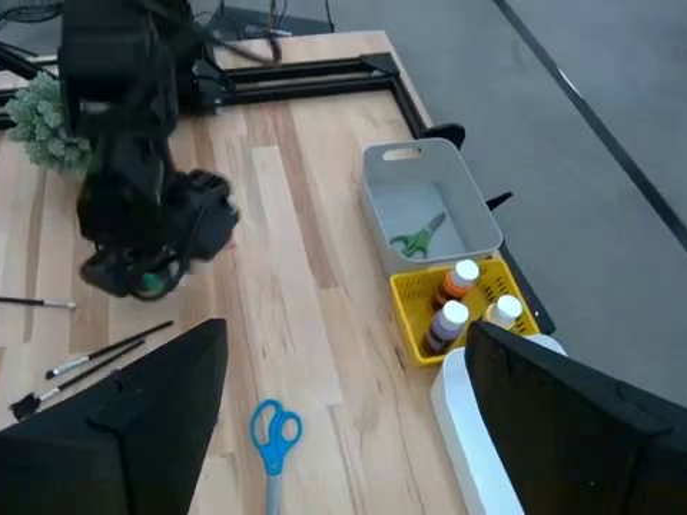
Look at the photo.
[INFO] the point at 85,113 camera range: 33.5 cm
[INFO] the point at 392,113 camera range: 81.9 cm
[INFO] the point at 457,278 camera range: 53.6 cm
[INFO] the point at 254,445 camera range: 49.9 cm
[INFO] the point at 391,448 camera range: 51.9 cm
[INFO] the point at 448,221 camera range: 69.9 cm
